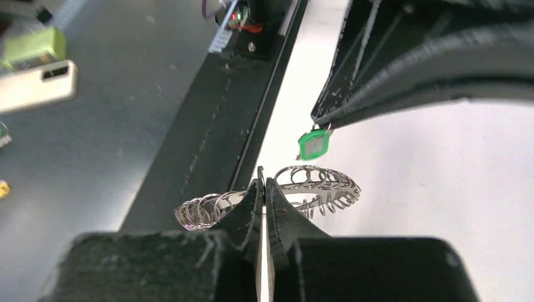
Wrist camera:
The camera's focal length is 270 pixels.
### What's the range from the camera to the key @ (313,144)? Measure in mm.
189 mm or so.

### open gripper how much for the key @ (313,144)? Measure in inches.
0.9 in, roughly.

